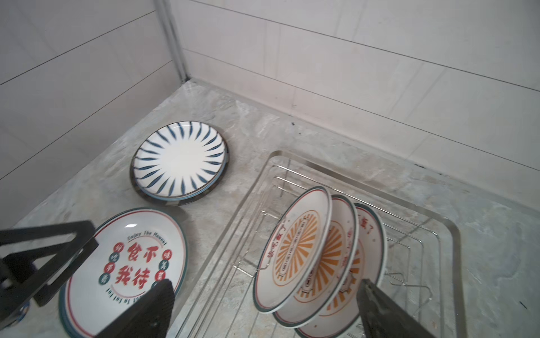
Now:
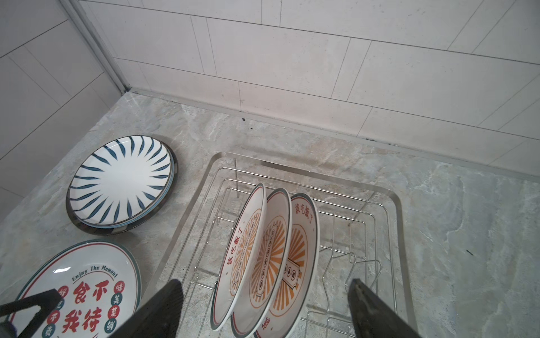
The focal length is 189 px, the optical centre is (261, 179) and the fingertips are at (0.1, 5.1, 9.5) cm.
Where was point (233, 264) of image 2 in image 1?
[275, 258]
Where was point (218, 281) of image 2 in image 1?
[257, 270]
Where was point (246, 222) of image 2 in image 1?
[292, 220]
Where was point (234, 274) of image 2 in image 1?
[277, 266]
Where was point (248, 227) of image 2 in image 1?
[295, 225]
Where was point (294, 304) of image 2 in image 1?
[344, 309]
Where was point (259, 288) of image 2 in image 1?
[306, 285]
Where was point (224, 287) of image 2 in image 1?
[265, 277]
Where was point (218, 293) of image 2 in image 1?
[258, 281]
